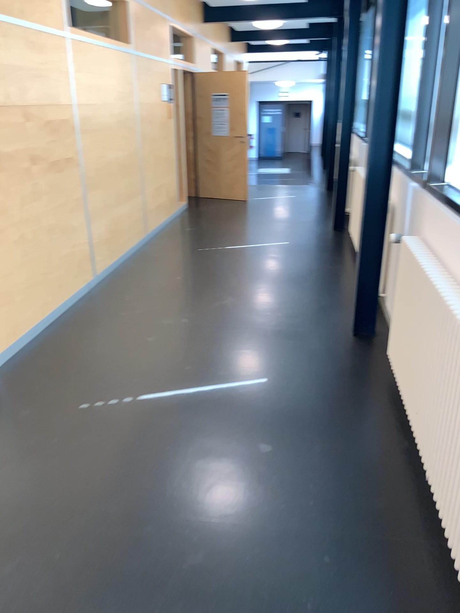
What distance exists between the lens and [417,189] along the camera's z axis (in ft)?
9.75

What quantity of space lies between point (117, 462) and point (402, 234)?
1.98 m

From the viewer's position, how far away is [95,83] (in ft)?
14.9

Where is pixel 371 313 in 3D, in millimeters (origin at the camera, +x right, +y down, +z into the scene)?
(1015, 99, 3643)

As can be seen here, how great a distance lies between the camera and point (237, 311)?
160 inches

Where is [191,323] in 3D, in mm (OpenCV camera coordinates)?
(-283, 178, 3875)

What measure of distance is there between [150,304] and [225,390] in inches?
59.1

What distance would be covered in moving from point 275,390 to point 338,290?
69.4 inches

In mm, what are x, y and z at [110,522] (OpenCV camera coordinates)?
(-475, 889, 2043)

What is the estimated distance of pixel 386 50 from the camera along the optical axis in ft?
9.97

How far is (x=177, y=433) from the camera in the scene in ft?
8.54

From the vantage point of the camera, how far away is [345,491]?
7.19ft

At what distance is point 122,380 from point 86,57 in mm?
2874

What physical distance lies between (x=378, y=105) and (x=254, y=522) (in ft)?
8.30

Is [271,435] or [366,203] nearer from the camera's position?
[271,435]

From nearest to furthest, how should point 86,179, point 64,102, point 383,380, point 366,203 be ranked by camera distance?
point 383,380 → point 366,203 → point 64,102 → point 86,179

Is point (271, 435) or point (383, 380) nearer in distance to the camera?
point (271, 435)

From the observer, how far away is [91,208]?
4629 mm

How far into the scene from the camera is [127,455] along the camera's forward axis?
2438 millimetres

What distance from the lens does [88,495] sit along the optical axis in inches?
85.8

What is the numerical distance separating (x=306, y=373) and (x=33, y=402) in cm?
161

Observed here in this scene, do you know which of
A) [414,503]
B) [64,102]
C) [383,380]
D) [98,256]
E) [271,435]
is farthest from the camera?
[98,256]

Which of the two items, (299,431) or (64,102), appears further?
(64,102)
